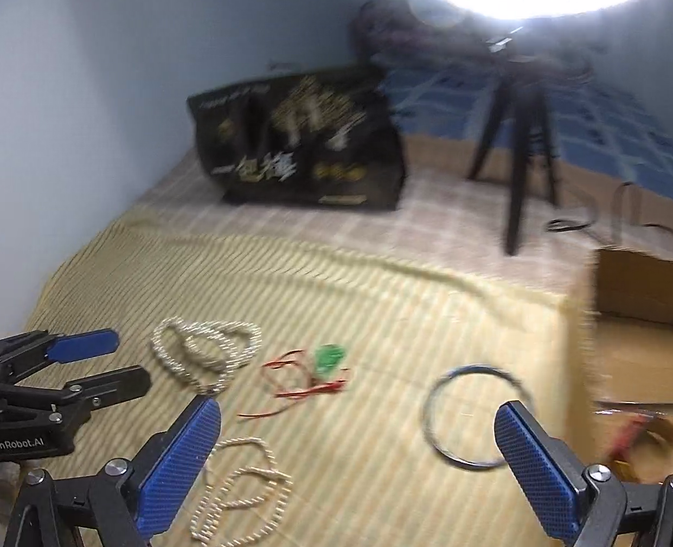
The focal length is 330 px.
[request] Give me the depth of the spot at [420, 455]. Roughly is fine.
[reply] 169 mm
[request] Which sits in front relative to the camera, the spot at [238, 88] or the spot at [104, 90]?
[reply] The spot at [238, 88]
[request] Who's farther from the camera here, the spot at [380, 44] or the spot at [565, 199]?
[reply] The spot at [380, 44]
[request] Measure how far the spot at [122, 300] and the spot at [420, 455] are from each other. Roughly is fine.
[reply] 324 mm
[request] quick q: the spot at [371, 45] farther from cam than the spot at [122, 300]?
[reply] Yes
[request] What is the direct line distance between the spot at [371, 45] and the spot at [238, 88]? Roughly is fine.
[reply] 822 mm
